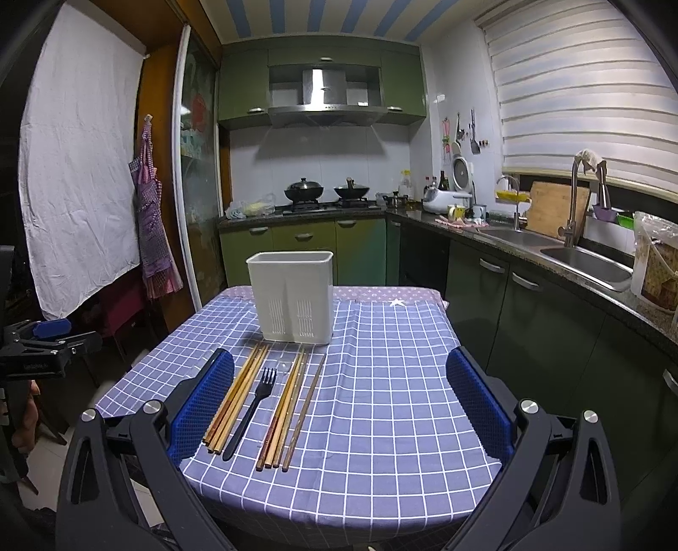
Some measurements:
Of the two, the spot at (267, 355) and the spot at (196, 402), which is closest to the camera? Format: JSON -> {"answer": "spot at (196, 402)"}
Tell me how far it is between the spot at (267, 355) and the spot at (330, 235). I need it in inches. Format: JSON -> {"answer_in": 62.1}
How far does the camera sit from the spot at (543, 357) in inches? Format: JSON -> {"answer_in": 23.1}
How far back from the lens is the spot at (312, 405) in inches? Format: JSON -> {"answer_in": 12.9}
